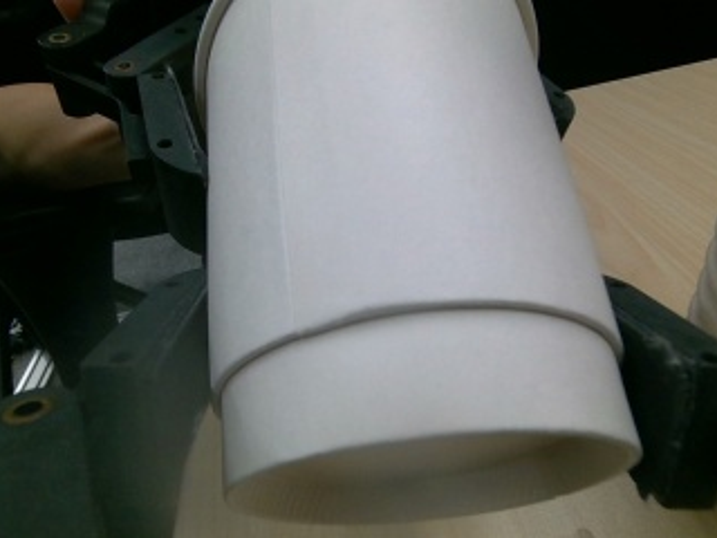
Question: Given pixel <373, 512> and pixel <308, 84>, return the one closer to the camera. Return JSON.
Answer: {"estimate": "pixel <308, 84>"}

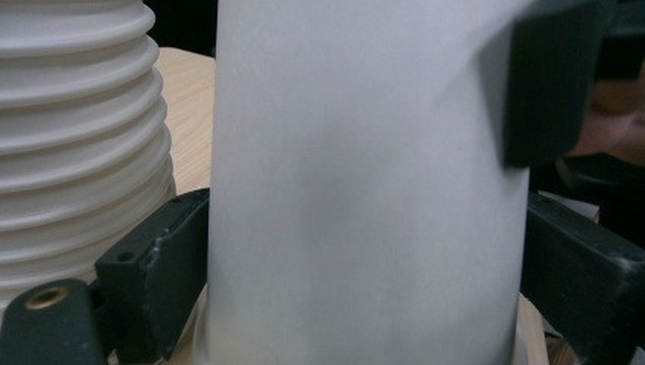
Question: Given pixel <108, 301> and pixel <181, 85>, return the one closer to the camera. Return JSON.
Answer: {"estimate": "pixel <108, 301>"}

